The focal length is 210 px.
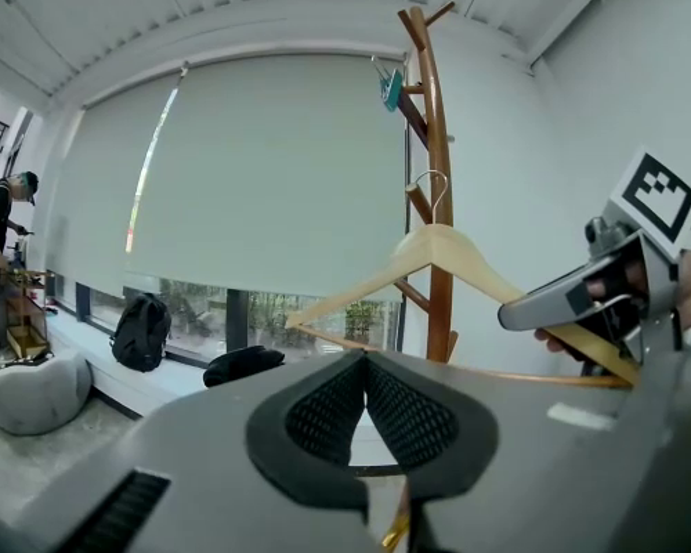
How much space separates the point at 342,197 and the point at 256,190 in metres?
0.463

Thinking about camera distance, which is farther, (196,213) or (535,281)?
(196,213)

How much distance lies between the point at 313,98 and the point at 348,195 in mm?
686

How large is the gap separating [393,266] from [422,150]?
0.981m

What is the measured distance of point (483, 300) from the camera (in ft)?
2.786

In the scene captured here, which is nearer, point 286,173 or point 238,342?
point 286,173

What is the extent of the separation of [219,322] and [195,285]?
295mm

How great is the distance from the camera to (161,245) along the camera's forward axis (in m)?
1.011

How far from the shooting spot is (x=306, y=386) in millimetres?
79

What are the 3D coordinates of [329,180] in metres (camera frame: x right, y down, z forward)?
(-0.087, -0.499, 1.011)

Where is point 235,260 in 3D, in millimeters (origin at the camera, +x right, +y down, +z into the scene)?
(-572, -72, 1021)

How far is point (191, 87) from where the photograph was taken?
0.962m

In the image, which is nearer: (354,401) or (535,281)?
(354,401)

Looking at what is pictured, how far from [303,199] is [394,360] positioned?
1.039 metres

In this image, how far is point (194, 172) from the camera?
0.995m

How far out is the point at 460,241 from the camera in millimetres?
195

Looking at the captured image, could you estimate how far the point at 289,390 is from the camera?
0.076m

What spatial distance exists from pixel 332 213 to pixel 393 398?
3.304 feet

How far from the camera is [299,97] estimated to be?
984 millimetres

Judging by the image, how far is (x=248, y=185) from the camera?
1.004m

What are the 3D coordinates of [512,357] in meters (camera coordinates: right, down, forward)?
(0.833, 0.438, 0.867)
